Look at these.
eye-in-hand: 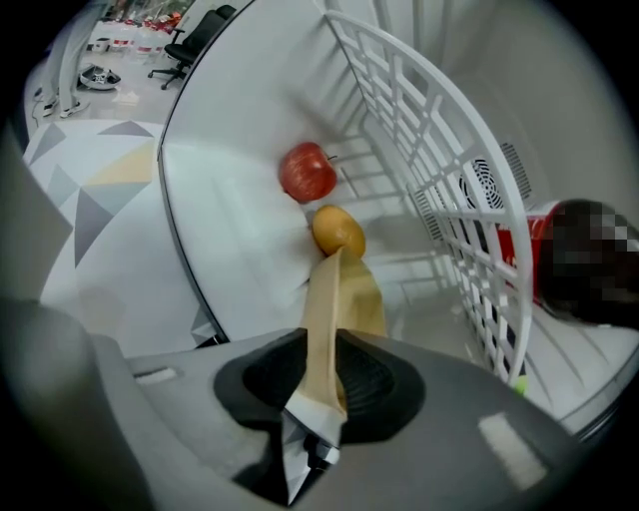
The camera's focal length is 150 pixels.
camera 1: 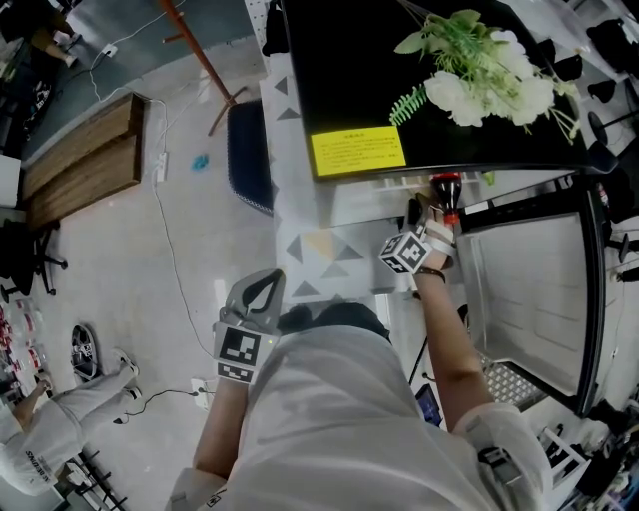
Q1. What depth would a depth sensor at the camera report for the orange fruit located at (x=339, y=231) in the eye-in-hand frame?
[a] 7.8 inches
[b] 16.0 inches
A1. a

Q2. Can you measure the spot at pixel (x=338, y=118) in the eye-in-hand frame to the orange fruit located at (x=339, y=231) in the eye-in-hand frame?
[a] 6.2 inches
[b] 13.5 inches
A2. a

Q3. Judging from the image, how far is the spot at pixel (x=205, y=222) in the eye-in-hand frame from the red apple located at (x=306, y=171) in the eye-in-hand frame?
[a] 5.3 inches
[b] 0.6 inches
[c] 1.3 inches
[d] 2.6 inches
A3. a

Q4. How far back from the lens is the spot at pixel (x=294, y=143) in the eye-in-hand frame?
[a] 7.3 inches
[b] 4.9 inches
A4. a

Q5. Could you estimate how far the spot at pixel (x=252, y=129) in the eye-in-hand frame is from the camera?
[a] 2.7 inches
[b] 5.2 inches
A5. b

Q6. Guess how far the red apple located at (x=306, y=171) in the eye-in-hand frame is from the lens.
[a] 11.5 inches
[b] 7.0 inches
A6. b

